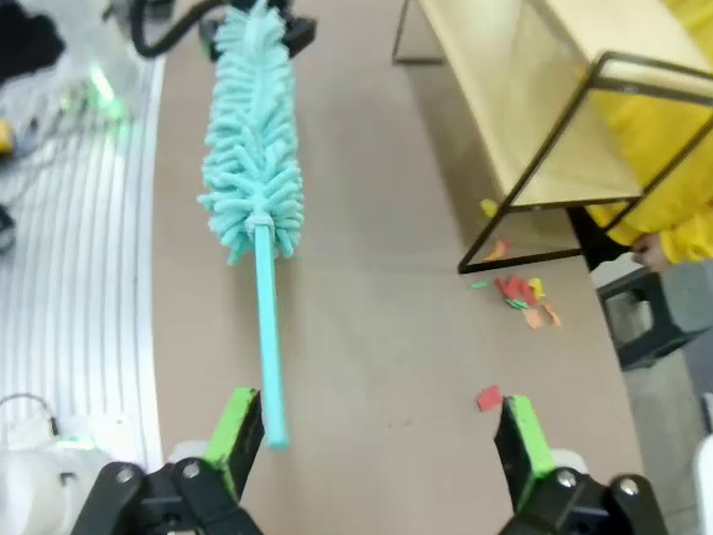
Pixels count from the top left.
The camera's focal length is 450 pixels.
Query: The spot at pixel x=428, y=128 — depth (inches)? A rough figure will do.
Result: 25 in
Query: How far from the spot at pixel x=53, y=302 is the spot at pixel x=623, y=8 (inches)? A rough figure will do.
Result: 36 in
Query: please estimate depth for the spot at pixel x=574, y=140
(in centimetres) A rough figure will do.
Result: 42 cm
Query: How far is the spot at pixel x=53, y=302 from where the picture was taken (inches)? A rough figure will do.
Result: 27 in
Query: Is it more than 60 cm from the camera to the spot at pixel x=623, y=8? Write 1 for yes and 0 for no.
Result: 0
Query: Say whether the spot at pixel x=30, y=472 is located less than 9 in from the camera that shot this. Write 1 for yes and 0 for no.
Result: 0
